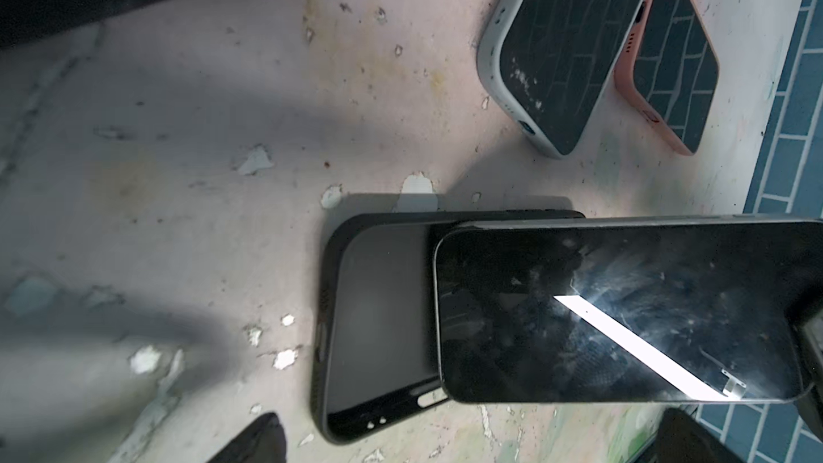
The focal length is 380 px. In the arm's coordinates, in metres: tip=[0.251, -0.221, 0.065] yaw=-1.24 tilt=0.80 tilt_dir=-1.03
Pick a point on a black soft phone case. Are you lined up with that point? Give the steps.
Black soft phone case: at (375, 362)
Where the gripper would land, going straight down: (352, 329)
Error right in the picture ≈ 0.007 m
Error up in the picture ≈ -0.016 m
Picture right, in the arm's axes = (cos(yaw), sin(yaw)) = (cos(-1.24), sin(-1.24)) = (0.325, -0.946)
Picture up, in the arm's axes = (-sin(yaw), cos(yaw)) = (0.946, 0.325)
Move = error right · picture right + error up · picture up = 0.007 · (0.325, -0.946) + (-0.016) · (0.946, 0.325) = (-0.013, -0.012) m
Target = tip + move = (0.251, -0.221) + (-0.013, -0.012) = (0.238, -0.233) m
Distance to move = √((-0.013)² + (-0.012)²) = 0.018 m
Lined up (within 0.02 m)? 0.018 < 0.02, so yes
